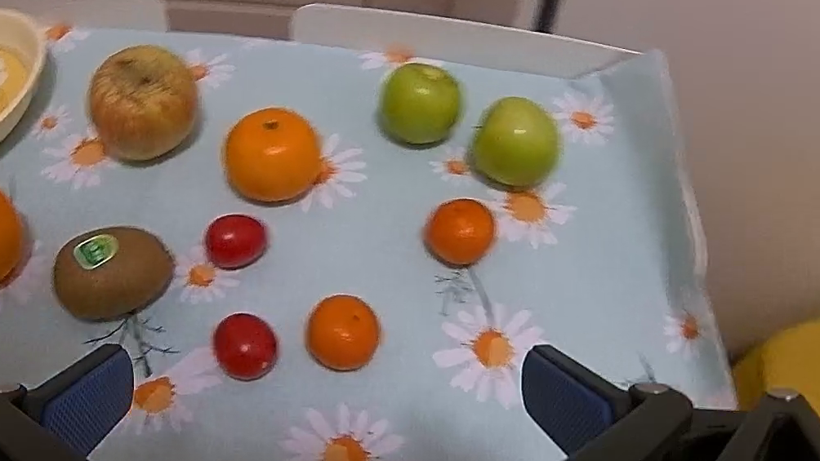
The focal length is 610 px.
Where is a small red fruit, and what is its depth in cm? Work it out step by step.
Position in the image: (243, 343)
Endpoints: (220, 322), (268, 370)
Size in the image = √((268 - 220)² + (370 - 322)²) = 68 px
Physical size ≈ 3.3 cm
Depth = focal length · physical size / size in the image = 610 · 3.3 / 68 = 29.6 cm
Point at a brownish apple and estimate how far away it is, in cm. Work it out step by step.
Position in the image: (144, 89)
Endpoints: (94, 126), (193, 76)
Size in the image = √((193 - 94)² + (126 - 76)²) = 111 px
Physical size ≈ 6.7 cm
Depth = focal length · physical size / size in the image = 610 · 6.7 / 111 = 36.8 cm
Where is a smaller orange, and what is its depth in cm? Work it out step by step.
Position in the image: (461, 225)
Endpoints: (439, 259), (481, 203)
Size in the image = √((481 - 439)² + (259 - 203)²) = 70 px
Physical size ≈ 3.8 cm
Depth = focal length · physical size / size in the image = 610 · 3.8 / 70 = 33.1 cm
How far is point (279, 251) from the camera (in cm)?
34.3
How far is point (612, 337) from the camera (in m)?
0.305
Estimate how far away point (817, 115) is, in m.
0.480
